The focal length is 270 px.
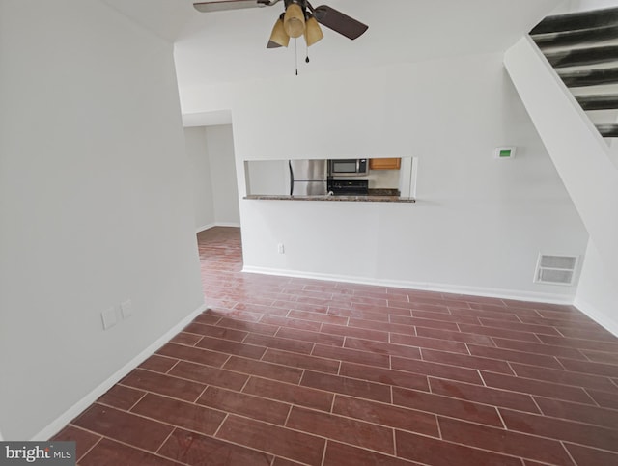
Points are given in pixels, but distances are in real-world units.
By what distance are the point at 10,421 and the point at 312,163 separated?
3222 mm

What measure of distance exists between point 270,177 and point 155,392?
2531 mm

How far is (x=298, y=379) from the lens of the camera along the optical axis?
5.84 ft

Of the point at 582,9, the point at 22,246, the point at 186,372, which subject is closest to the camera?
the point at 22,246

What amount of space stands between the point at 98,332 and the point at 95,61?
1618mm

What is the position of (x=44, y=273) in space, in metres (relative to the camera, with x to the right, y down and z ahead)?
(-1.35, 0.21, 1.36)

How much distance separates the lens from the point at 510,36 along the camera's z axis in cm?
208

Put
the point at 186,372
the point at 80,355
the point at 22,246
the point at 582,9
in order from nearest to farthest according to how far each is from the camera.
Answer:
1. the point at 22,246
2. the point at 80,355
3. the point at 186,372
4. the point at 582,9

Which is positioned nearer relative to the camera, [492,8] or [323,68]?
[492,8]

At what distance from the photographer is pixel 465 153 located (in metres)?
2.63

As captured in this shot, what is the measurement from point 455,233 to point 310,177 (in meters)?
1.86

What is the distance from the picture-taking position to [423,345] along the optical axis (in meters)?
2.10

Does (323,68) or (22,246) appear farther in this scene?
(323,68)

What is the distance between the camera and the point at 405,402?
160 cm

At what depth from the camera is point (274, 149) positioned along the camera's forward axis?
3.13 metres

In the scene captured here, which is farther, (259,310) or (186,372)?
(259,310)

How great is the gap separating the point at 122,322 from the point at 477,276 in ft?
10.8

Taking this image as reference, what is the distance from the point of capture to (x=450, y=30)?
1.98 metres

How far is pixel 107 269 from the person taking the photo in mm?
1682

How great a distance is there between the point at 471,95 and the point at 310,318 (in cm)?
260

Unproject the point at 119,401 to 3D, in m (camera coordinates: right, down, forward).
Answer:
(-1.17, 1.04, 1.64)

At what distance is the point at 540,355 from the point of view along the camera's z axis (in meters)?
1.98

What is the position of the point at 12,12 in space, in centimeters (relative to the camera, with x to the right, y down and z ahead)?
(-131, -98, 117)
